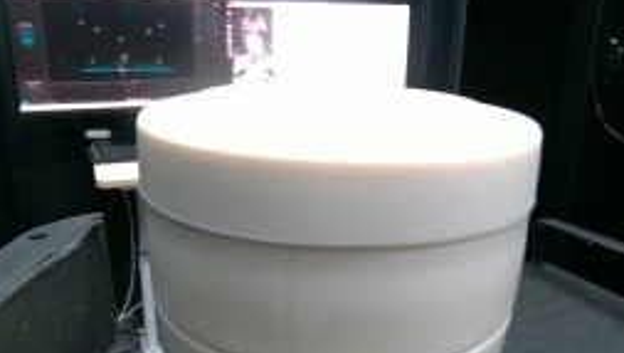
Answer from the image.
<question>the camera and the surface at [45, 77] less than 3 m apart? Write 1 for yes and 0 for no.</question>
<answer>1</answer>
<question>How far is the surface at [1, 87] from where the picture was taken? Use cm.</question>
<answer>approximately 165.0 cm</answer>
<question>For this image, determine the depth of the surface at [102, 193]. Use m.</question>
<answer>approximately 1.789 m</answer>
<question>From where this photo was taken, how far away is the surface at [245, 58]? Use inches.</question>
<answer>approximately 70.0 in</answer>
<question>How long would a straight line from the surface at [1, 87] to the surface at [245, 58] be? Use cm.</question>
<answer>approximately 75.0 cm</answer>
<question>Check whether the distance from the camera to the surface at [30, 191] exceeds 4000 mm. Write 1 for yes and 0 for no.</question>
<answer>0</answer>
